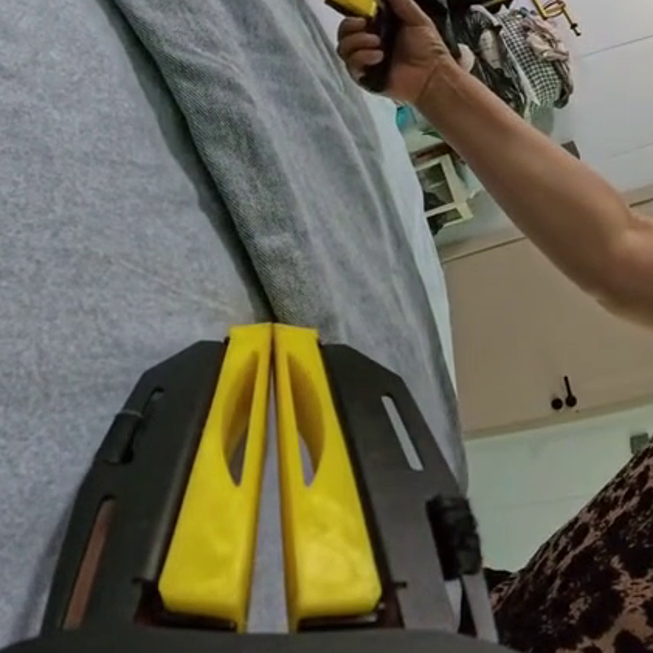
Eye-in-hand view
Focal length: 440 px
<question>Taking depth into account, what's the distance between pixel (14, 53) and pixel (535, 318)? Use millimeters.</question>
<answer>2247 mm.</answer>
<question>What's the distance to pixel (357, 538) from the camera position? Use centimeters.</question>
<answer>7.0 cm.</answer>
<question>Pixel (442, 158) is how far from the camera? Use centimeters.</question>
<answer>186.2 cm.</answer>
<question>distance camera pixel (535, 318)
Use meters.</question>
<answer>2.047 m.</answer>
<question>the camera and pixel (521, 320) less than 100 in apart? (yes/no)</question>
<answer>Yes.</answer>
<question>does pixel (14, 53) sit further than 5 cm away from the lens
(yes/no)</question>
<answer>Yes.</answer>
